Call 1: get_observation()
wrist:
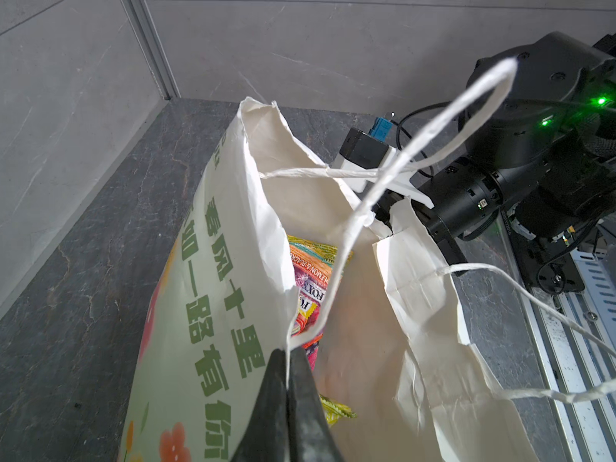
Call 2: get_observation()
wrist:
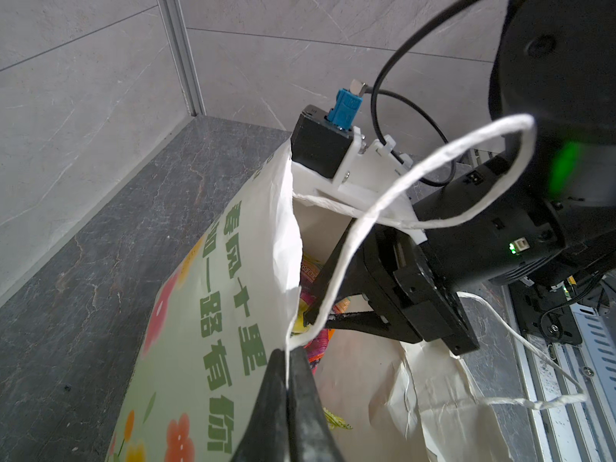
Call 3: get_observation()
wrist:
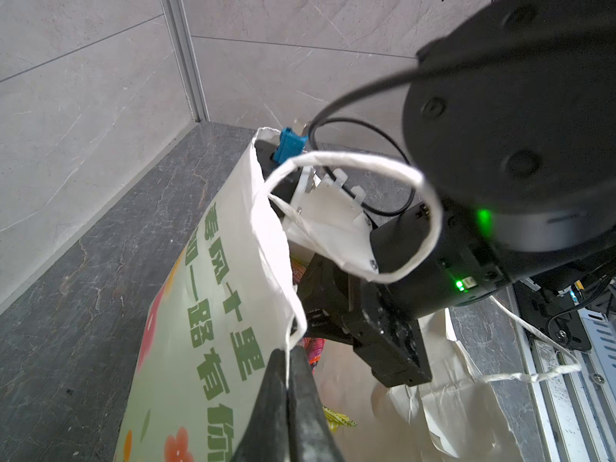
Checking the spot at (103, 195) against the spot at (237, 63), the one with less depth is the spot at (103, 195).
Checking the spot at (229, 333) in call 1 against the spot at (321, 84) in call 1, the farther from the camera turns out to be the spot at (321, 84) in call 1.
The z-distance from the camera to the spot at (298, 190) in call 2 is 15.0 cm.
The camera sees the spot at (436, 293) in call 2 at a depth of 13.4 cm.
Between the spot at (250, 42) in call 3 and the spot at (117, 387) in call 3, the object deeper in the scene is the spot at (250, 42) in call 3.
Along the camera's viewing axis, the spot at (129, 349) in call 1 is 32.5 cm out.
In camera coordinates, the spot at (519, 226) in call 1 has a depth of 42.0 cm.
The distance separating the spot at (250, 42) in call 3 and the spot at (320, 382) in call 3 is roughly 65.9 cm.
